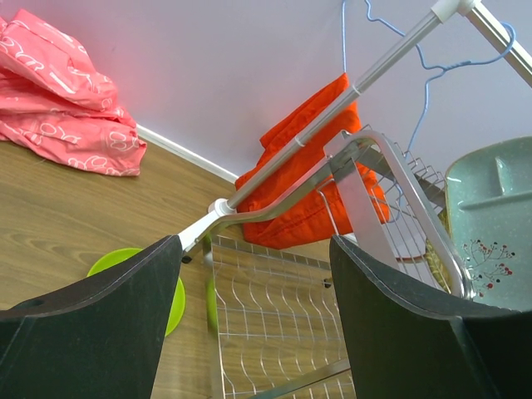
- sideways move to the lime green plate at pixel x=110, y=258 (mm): left 234
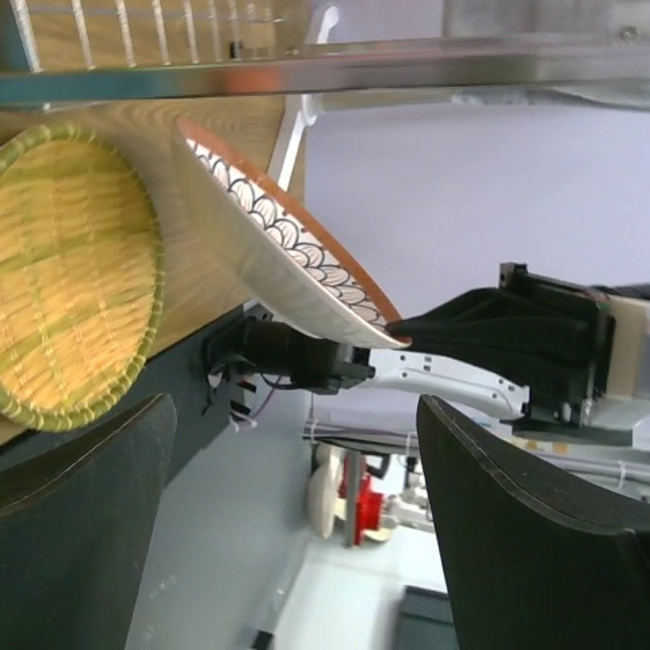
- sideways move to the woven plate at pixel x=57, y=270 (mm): left 147
